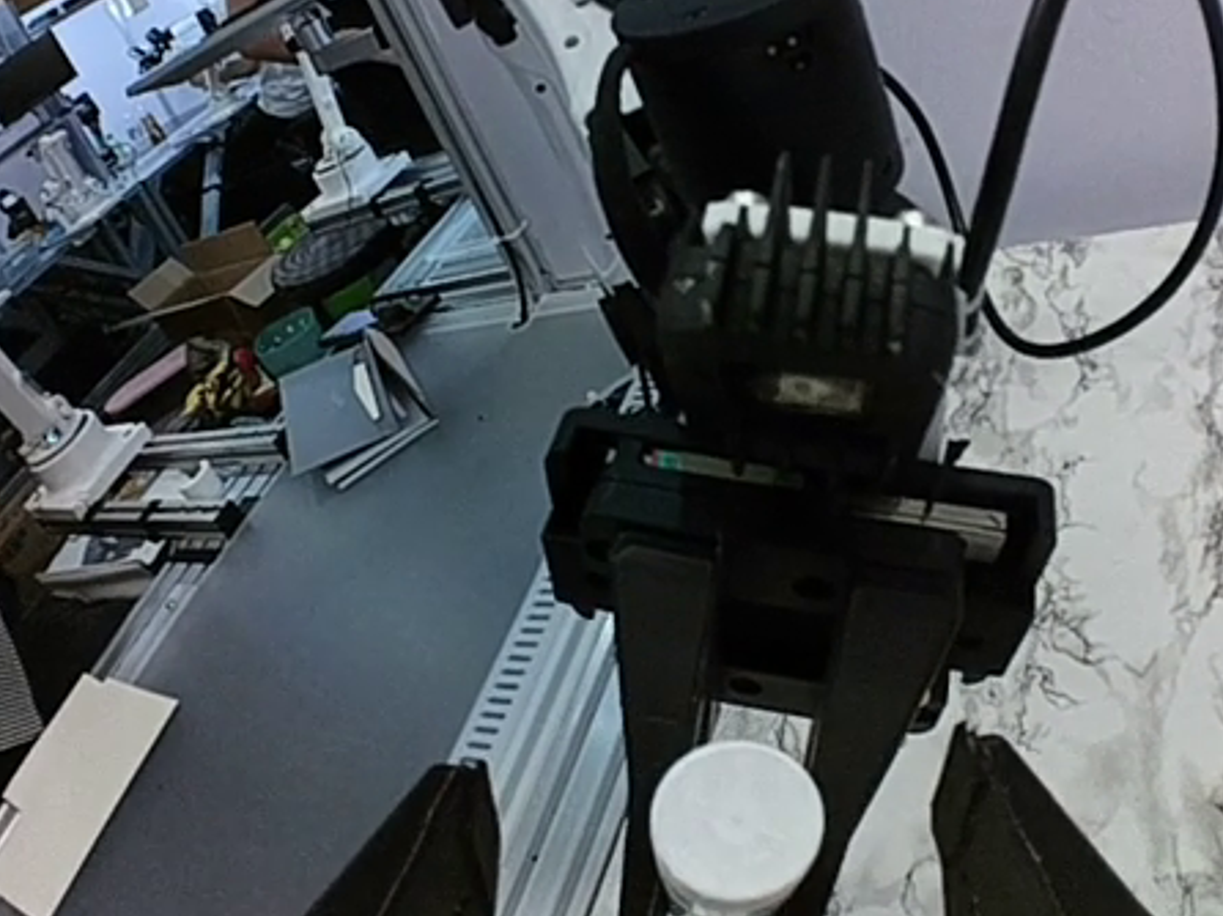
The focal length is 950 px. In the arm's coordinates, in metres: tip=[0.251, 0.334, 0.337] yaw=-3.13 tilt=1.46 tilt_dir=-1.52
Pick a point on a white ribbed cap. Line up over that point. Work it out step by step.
White ribbed cap: at (736, 807)
Where the gripper would land: (734, 861)
Gap right in the picture: about 0.000 m
Gap up in the picture: about 0.007 m
Picture right, in the arm's axes = (cos(yaw), sin(yaw)) = (cos(-3.13), sin(-3.13)) = (-1.000, -0.012)
Picture up, in the arm's axes = (-sin(yaw), cos(yaw)) = (0.012, -1.000)
Move = gap right * picture right + gap up * picture up = 0.000 * (-1.000, -0.012) + 0.007 * (0.012, -1.000) = (0.000, -0.007) m
Goal = tip + move = (0.251, 0.334) + (0.000, -0.007) = (0.251, 0.327) m
Distance to move = sqrt(0.000^2 + (-0.007)^2) = 0.007 m
Lined up before moving (within 0.02 m)? 0.007 < 0.02, so yes
